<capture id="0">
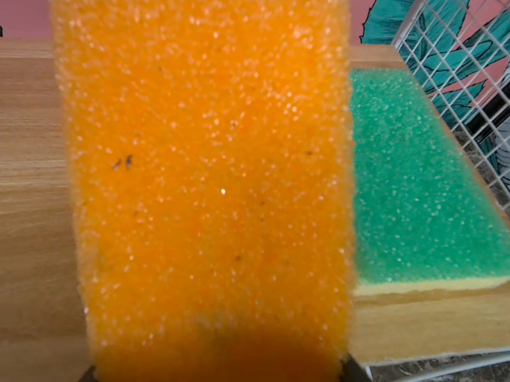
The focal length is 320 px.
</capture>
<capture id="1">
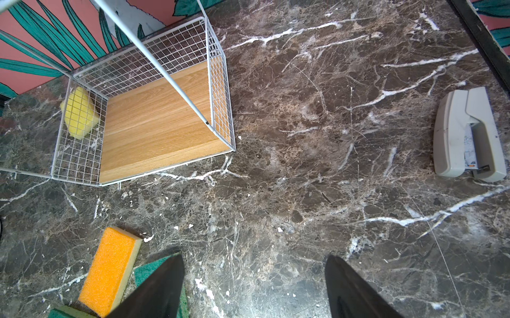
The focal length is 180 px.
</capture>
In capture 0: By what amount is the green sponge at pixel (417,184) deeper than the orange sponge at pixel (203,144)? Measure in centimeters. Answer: Approximately 8.2 centimeters
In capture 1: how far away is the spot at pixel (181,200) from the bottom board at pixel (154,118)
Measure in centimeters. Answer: Approximately 17.2 centimeters
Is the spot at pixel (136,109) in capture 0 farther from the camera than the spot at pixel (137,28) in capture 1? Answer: No
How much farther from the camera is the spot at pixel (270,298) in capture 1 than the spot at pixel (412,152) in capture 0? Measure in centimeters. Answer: 8.9 centimeters
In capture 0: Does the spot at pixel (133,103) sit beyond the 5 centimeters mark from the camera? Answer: Yes
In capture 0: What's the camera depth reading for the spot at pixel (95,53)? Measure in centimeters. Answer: Approximately 6.1 centimeters
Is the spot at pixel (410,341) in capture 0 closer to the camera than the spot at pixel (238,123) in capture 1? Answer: Yes
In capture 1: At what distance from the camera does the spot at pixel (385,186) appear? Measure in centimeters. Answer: Approximately 24.3 centimeters
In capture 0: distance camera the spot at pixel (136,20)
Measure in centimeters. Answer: Approximately 6.2 centimeters
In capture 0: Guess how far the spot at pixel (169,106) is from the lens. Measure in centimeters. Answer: Approximately 6.5 centimeters
